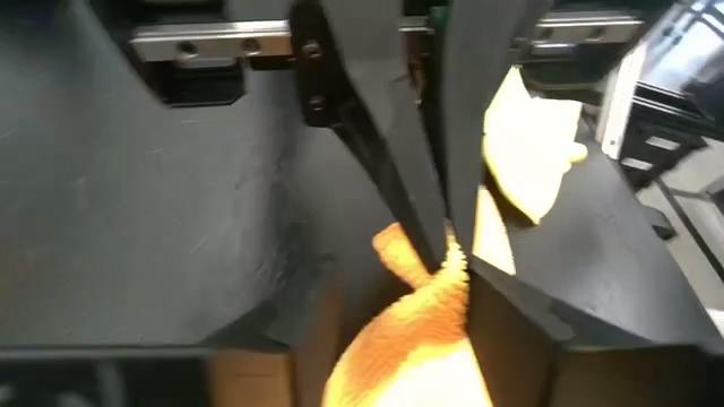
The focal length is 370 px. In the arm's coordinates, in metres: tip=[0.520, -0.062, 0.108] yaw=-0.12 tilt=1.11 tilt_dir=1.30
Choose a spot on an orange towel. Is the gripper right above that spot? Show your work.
Orange towel: at (423, 346)
Going straight down, the gripper lands at: (398, 270)
Offset right in the image: about 0.010 m
Offset up in the image: about -0.018 m
Image right, in the arm's axes = (cos(yaw), sin(yaw)) = (cos(-0.12), sin(-0.12)) = (0.993, -0.120)
Image up, in the arm's axes = (-sin(yaw), cos(yaw)) = (0.120, 0.993)
Move = offset right * image right + offset up * image up = 0.010 * (0.993, -0.120) + (-0.018) * (0.120, 0.993) = (0.008, -0.019) m
Target = tip + move = (0.520, -0.062) + (0.008, -0.019) = (0.528, -0.081) m
Length of the move = sqrt(0.008^2 + (-0.019)^2) = 0.021 m
Lined up (within 0.02 m)? 0.021 >= 0.02, so no
